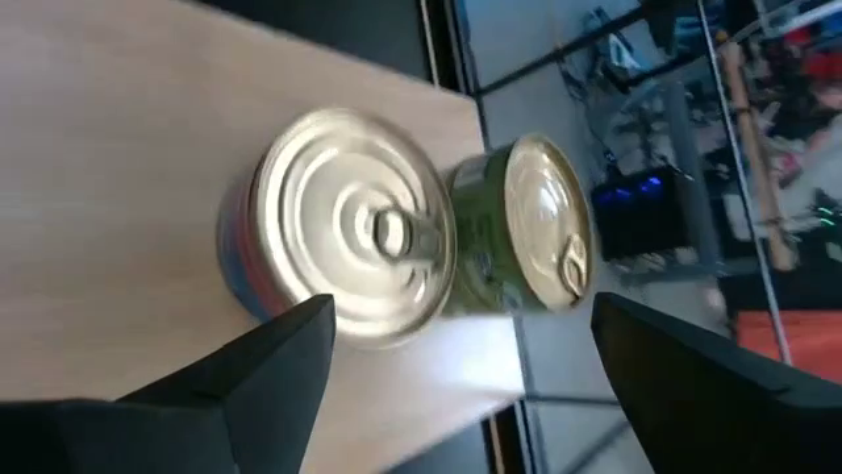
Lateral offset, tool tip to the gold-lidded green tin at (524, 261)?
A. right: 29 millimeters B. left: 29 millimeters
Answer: A
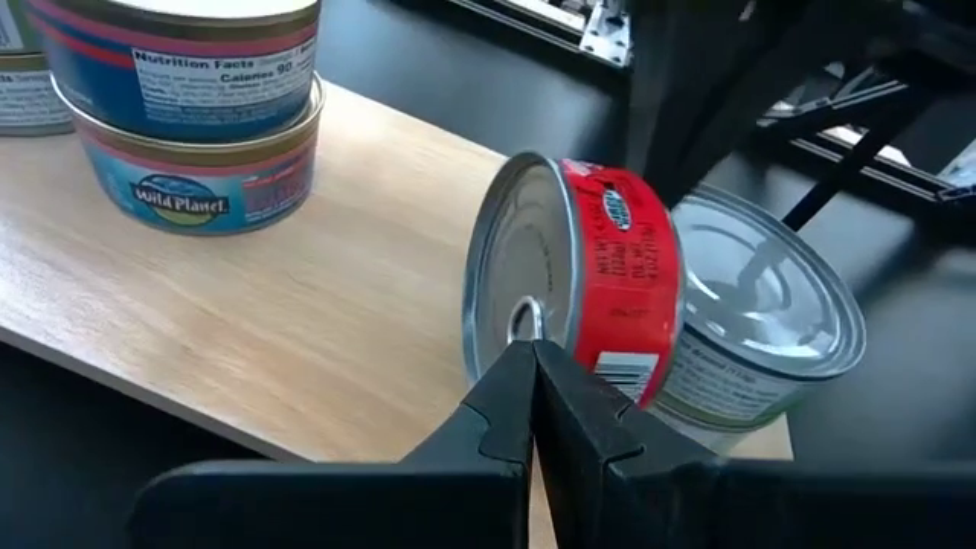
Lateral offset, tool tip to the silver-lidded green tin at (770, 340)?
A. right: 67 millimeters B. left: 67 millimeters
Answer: A
